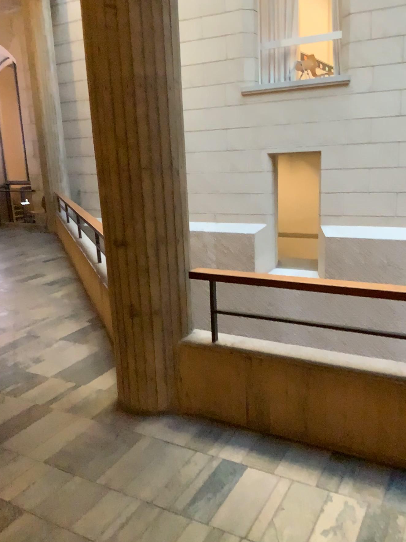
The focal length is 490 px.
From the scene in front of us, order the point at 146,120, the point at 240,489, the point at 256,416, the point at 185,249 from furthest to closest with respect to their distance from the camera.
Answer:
the point at 185,249 > the point at 256,416 > the point at 146,120 > the point at 240,489

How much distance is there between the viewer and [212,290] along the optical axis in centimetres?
299

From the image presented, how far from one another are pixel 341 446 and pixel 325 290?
0.86 m

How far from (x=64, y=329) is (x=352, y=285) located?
9.76 feet

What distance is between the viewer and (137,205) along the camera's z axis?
9.19ft

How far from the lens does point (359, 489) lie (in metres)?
2.35

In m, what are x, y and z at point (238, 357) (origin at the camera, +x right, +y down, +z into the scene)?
(0.21, 0.51, 2.88)

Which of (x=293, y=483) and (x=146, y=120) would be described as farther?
(x=146, y=120)

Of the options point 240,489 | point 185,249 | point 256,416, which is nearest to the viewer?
point 240,489

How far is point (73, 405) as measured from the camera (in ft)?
10.7

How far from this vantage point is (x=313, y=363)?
8.66 ft

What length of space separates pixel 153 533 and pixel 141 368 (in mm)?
1063

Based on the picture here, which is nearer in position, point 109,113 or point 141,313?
point 109,113

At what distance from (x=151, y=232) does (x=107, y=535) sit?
5.04 ft

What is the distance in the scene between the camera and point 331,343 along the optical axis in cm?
266

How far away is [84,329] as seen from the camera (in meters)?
4.57

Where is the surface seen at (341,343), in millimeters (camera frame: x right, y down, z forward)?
(746, 389, 2632)

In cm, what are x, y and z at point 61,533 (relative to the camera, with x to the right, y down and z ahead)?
(-62, 116, 217)

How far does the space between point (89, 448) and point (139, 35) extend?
228cm

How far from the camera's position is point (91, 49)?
2607 mm

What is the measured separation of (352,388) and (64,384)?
2061 millimetres

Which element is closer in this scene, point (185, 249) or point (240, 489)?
point (240, 489)

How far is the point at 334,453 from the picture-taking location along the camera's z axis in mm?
2651
